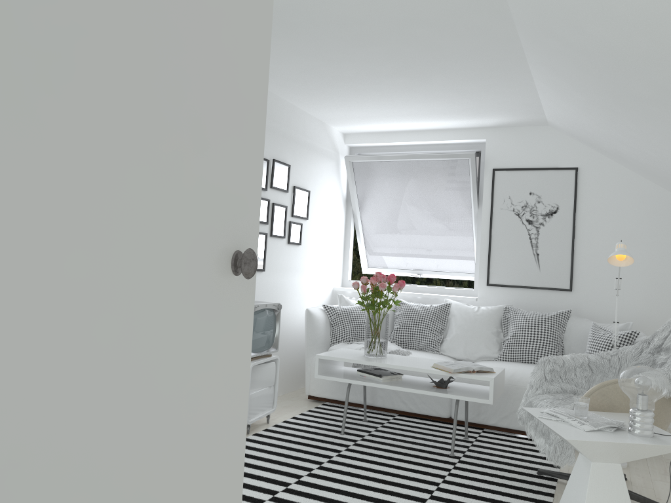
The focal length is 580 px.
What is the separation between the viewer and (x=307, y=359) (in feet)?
15.9

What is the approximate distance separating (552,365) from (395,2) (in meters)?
2.20

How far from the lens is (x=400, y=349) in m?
4.82

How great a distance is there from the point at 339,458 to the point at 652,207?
3.31 meters

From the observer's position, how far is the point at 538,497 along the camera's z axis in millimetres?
2999

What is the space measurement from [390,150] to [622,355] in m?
3.20

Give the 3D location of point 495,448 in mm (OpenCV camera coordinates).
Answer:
(1047, 1291, 3797)

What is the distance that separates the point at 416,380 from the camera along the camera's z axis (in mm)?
4028

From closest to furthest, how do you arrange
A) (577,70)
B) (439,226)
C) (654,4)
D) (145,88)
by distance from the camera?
(145,88) < (654,4) < (577,70) < (439,226)

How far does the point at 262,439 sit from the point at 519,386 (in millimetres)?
1831

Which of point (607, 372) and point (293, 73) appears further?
point (293, 73)

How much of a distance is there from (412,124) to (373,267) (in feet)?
5.50

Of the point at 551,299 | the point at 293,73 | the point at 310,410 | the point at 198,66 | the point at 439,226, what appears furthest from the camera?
the point at 439,226

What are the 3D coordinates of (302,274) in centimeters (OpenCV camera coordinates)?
(-30, 20, 523)

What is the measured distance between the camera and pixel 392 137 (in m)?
5.75

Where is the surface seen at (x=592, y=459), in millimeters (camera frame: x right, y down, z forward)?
(1064, 861, 2404)

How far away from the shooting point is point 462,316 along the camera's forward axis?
4.90m

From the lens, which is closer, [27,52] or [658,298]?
[27,52]

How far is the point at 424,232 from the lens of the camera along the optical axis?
5874 mm

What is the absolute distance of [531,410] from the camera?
2.69 meters

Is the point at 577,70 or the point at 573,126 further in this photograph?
the point at 573,126

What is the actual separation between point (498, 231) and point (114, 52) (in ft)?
16.3

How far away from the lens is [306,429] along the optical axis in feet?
13.0
